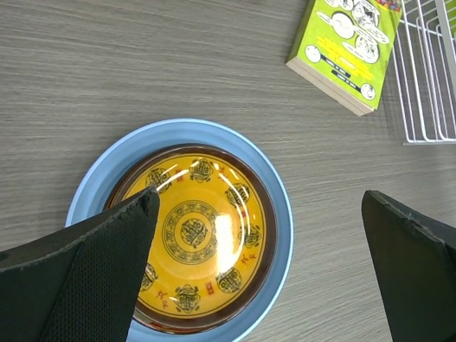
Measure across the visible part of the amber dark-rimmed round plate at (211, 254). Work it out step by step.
Physical span ≈ 15.4 cm
Opposite edges: (173, 147), (220, 323)
Apparent span = √((220 − 173)² + (323 − 147)²) = 182 px
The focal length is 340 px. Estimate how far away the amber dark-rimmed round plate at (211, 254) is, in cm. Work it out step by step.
Distance = focal length × physical span / apparent span = 340 × 15.4 / 182 = 28.8 cm
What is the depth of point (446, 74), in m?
0.604
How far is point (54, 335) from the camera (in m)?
0.074
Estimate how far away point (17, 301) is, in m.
0.063
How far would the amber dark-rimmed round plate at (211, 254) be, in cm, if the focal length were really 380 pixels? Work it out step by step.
Distance = focal length × physical span / apparent span = 380 × 15.4 / 182 = 32.2 cm
